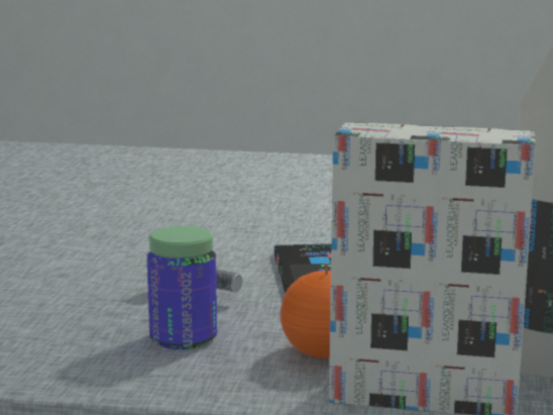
Operator: Which one is closer up, pixel (134,290) or pixel (438,243)?
(A) pixel (438,243)
(B) pixel (134,290)
Robot: A
Operator: does the box @ (429,267) sit further than 39cm away from the lens
(A) Yes
(B) No
Robot: A
Operator: i need the depth for pixel (301,244)
(A) 130cm
(B) 75cm
Robot: A
